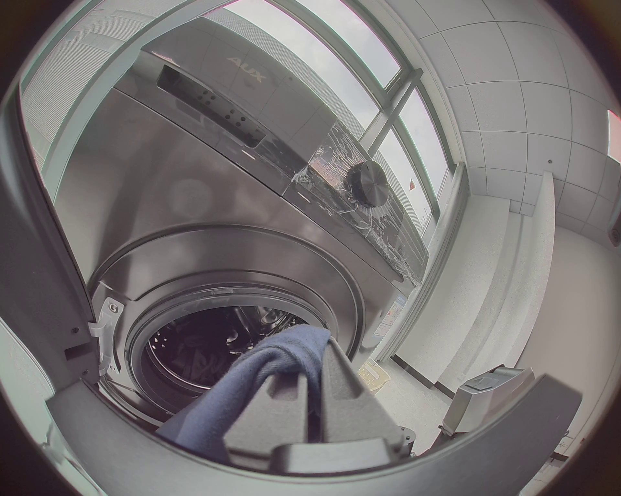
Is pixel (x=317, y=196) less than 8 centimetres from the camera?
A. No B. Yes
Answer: A
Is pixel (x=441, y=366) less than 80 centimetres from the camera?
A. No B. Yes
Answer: A
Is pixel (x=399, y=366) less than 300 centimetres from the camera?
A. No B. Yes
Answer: B
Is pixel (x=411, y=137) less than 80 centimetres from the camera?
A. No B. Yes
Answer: A
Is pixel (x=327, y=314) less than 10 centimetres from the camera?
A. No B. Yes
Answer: A
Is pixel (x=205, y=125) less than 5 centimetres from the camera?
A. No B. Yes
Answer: A
